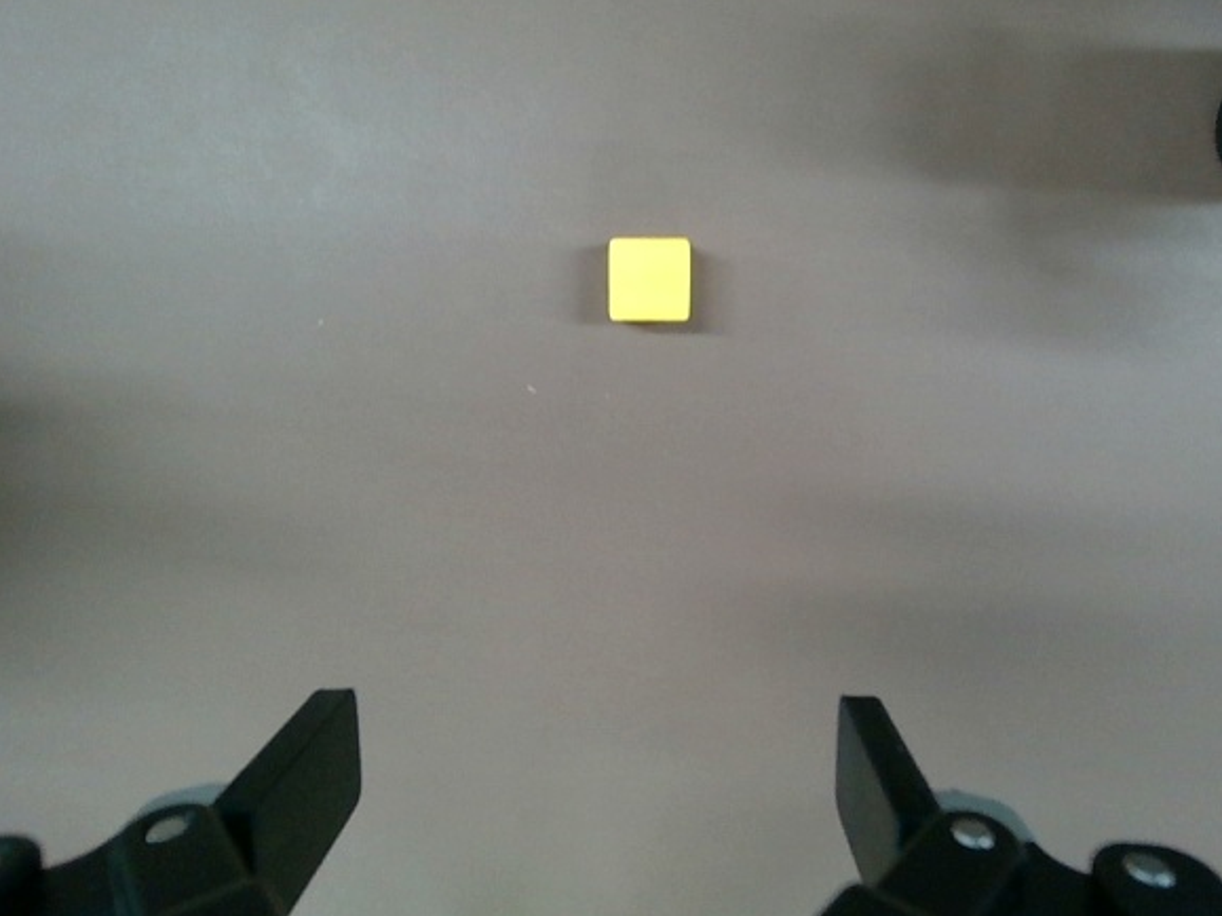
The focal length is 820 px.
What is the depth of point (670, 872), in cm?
61.8
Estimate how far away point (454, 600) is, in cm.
58.5
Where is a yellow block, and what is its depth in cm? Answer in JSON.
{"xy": [646, 266], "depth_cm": 50.6}
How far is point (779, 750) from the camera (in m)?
0.601
